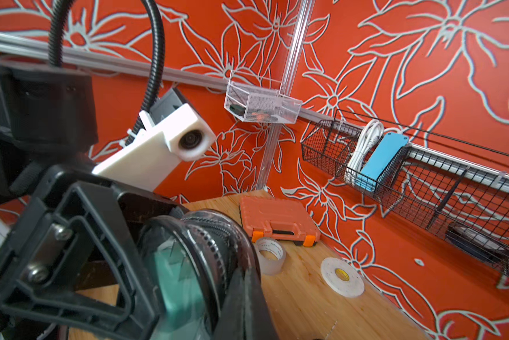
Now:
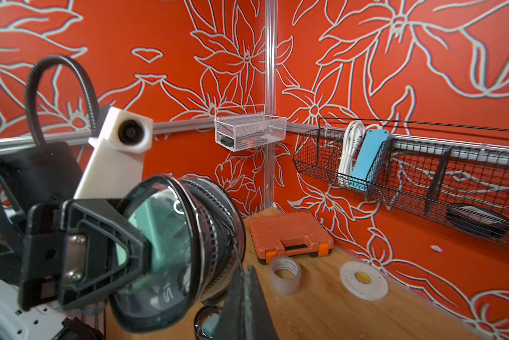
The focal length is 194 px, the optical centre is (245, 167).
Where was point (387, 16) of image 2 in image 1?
[440, 15]
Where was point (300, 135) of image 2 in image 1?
[310, 124]
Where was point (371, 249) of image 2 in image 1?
[354, 250]
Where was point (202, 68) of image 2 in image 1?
[228, 21]
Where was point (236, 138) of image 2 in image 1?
[248, 107]
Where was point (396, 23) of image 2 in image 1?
[447, 25]
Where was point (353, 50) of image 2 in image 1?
[392, 45]
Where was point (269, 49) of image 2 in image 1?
[301, 24]
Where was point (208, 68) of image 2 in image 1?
[233, 23]
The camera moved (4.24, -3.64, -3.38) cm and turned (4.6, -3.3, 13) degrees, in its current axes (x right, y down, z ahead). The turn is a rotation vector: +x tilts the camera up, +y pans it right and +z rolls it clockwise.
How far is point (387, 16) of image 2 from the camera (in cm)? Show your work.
In image 1: (440, 15)
Lens distortion: small, but non-square pixels can throw off triangulation
Depth by eye ≈ 49.5 cm
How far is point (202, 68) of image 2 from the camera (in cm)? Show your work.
In image 1: (228, 21)
Lens distortion: small, but non-square pixels can throw off triangulation
Depth by eye ≈ 68.6 cm
